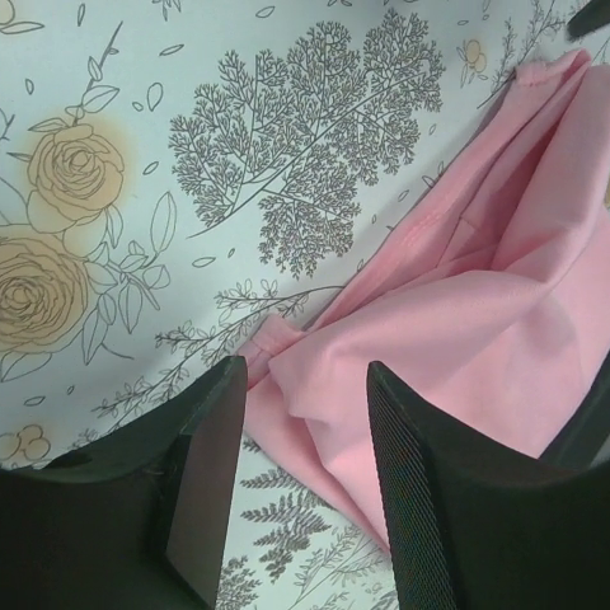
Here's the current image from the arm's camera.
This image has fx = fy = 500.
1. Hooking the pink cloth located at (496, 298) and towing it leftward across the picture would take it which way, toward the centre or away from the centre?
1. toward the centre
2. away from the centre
1
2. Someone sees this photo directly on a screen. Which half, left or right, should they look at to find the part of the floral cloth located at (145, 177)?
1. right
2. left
2
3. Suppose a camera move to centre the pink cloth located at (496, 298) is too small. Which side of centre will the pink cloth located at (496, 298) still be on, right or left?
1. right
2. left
1
